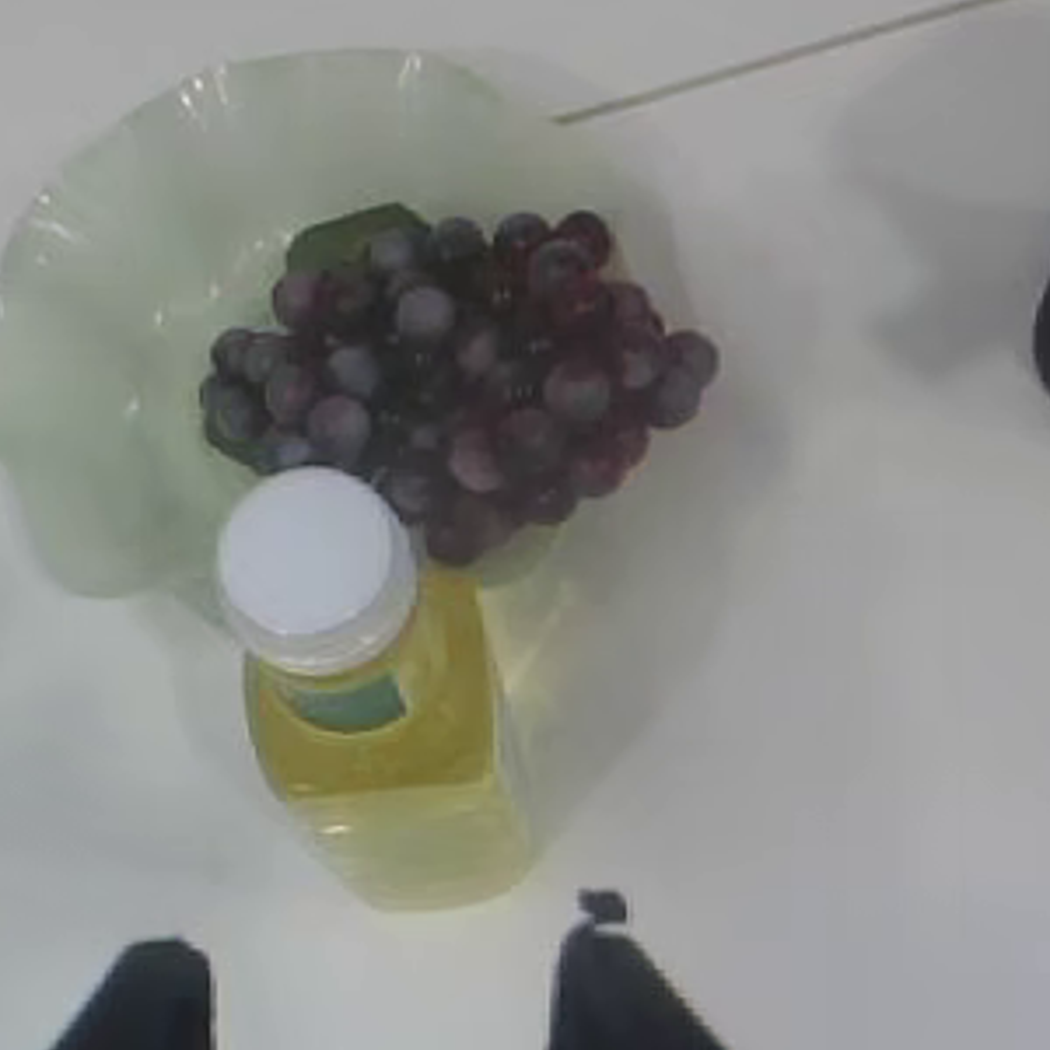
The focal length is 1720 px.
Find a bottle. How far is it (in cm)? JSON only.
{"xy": [369, 677], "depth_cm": 37.2}
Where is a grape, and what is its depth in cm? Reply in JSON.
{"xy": [425, 309], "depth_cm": 51.4}
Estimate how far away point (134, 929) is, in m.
0.541
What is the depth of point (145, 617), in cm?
58.4
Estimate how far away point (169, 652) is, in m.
0.577
